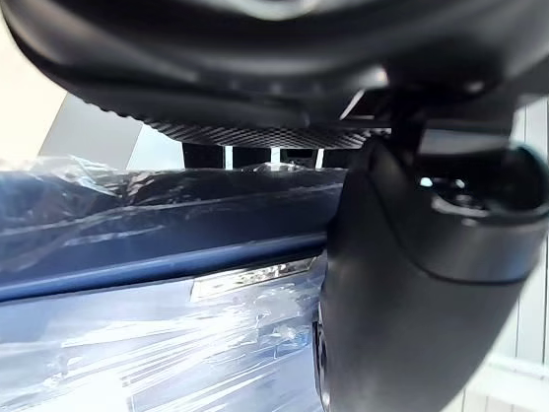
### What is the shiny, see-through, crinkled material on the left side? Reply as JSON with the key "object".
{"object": "clear plastic wrap"}

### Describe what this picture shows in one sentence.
A close-up view past dark gripper parts shows a flat item with a blue band and a pale lower section, covered in clear plastic, against a bright background.

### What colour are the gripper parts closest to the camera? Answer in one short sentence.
They are black.

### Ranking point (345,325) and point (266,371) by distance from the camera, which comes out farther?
Point (266,371)

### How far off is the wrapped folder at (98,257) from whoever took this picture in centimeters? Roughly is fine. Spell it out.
Six centimetres

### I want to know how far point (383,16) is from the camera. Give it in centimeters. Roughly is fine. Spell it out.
Four centimetres

